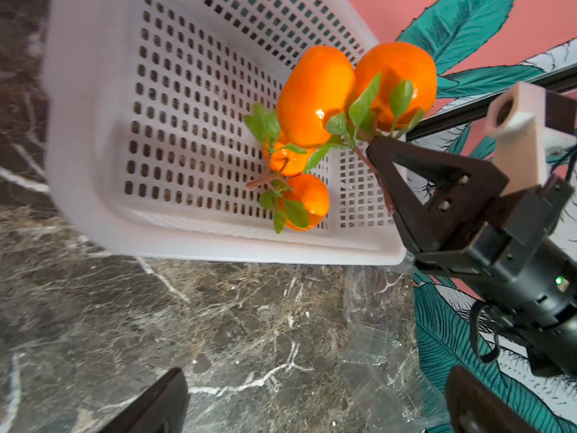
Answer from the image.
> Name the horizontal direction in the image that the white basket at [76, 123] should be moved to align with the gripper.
right
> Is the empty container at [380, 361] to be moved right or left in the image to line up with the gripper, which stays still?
left
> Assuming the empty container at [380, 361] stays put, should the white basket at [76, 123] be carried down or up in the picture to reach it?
down
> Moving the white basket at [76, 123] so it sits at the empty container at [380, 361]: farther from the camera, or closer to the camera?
farther
